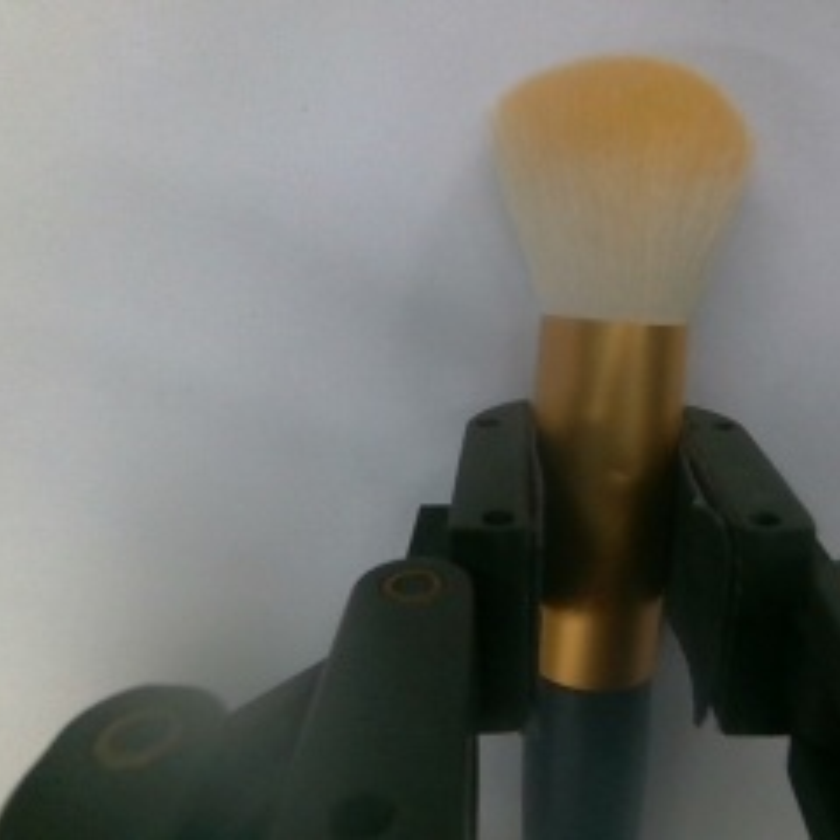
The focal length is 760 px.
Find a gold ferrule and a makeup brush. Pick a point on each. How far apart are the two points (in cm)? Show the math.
Gold ferrule: pixel (610, 365), depth ≈ 8.2 cm
Makeup brush: pixel (621, 134), depth ≈ 8.2 cm
Offset in the image plane ≈ 2.5 cm
Depth offset = 8.2 - 8.2 = 0.0 cm
Distance = sqrt(offset in the image plane^2 + depth offset^2) = sqrt(2.5^2 + 0.0^2) = 2.5 cm
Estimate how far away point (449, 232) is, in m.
0.107
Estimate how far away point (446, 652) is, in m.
0.062
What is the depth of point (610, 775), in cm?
8.8
